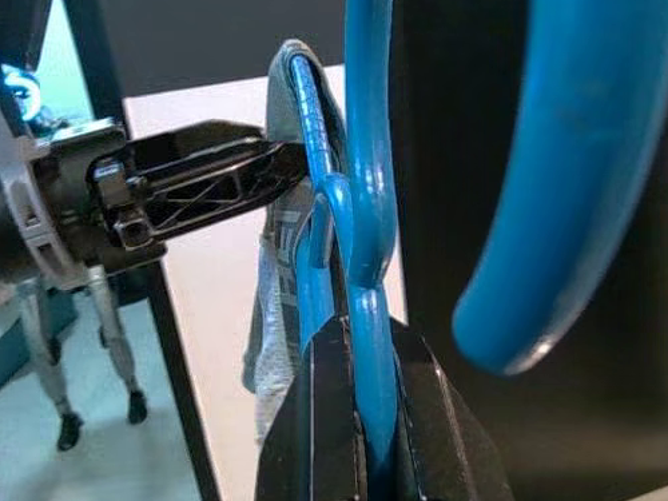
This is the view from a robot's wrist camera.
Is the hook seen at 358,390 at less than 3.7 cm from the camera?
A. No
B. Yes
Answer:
A
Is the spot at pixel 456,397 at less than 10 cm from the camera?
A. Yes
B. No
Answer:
A
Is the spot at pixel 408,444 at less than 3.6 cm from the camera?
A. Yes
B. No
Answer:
B
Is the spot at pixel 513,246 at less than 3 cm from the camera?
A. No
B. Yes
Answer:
A
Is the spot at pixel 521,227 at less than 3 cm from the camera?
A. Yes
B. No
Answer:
B
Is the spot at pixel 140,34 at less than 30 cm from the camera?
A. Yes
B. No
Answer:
B
